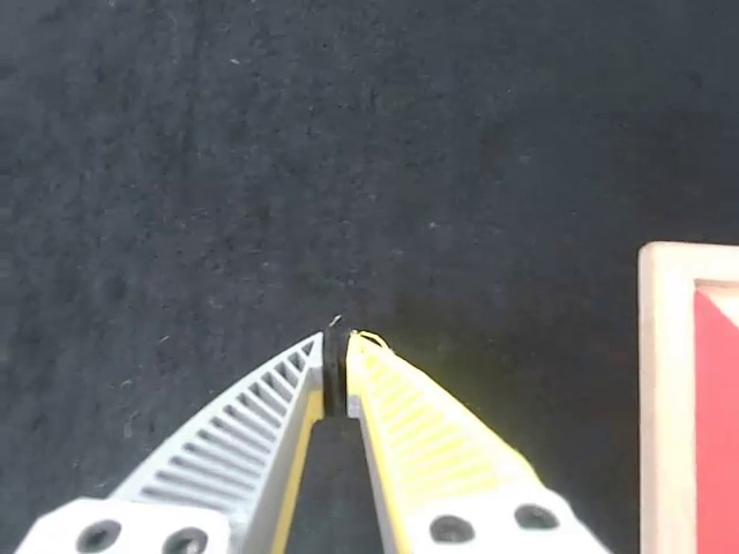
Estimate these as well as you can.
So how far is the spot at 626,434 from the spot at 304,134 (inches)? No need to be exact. Approx. 5 inches
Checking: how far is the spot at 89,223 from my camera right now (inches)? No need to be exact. Approx. 7 inches
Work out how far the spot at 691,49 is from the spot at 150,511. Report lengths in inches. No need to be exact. Approx. 8 inches
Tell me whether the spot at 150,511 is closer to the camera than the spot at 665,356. Yes
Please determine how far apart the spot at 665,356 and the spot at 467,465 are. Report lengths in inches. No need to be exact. Approx. 3 inches
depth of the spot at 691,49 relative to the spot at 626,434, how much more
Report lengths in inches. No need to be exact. Approx. 1 inch
